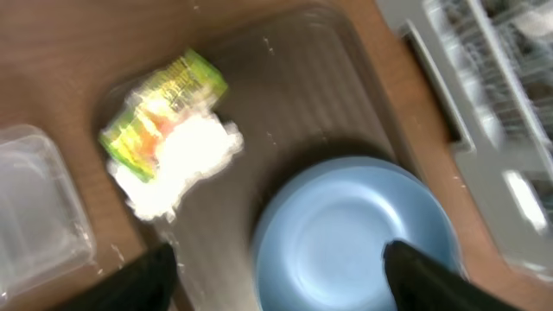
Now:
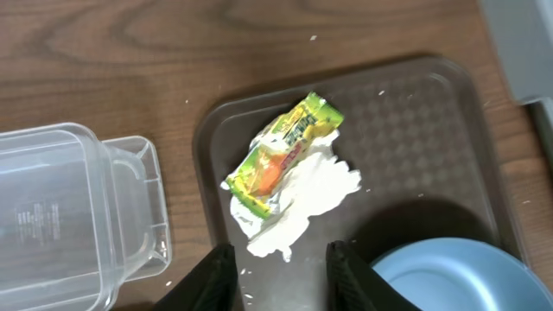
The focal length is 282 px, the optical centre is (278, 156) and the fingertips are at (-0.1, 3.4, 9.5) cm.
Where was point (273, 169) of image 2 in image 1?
[161, 135]
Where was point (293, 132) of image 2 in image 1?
[180, 97]
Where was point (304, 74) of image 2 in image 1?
[194, 44]
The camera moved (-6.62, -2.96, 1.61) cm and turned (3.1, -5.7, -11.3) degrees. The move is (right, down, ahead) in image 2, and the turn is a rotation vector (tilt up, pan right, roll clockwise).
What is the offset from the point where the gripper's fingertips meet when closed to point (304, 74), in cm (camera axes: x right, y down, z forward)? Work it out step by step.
In image 1: (194, 44)
Lens distortion: small
With the camera's turn undone = (194, 44) rotated by (-3.1, 5.7, 11.3) degrees = (246, 52)
Parallax in x = 246 - 304 = -58 px
Pixels from centre = 246 - 278 = -32 px
Depth = (focal length × move right - pixels from centre × move ahead) / parallax = (282 × (-6.62) - (-32) × 1.61) / (-58) = (-1866.84 - (-51.52)) / (-58) = -1815.32 / (-58) = 31.3 cm
Right of the camera = (x - centre x) × depth / focal length = (304 - 278) × 31.3 / 282 = 2.9 cm
Down from the camera = (y - centre y) × depth / focal length = (74 - 156) × 31.3 / 282 = -9.1 cm
From the fingertips = (right, down, depth) - fingertips = (2.9, -9.1, 31.3) - (-0.1, 3.4, 9.5) = (3.0, -12.5, 21.8) cm
Between the fingers? no
